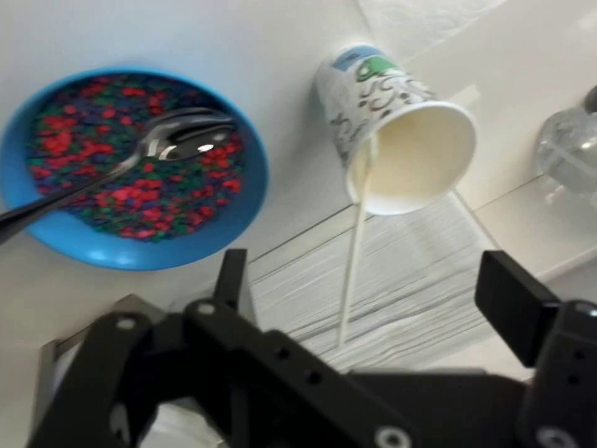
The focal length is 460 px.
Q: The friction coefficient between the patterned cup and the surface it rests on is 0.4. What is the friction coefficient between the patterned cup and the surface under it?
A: It is 0.4.
Q: What's the range from the camera to the spoon located at (61, 196)?
A: Roughly 30.4 cm.
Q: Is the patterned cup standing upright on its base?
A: No, the cup is tipped over on its side.
Q: In this picture, how far from the camera is the point at (339, 112)?
A: That's 30.7 cm.
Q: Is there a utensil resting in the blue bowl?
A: Yes, a utensil is lying across the bowl.
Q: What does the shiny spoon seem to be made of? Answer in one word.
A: Metal
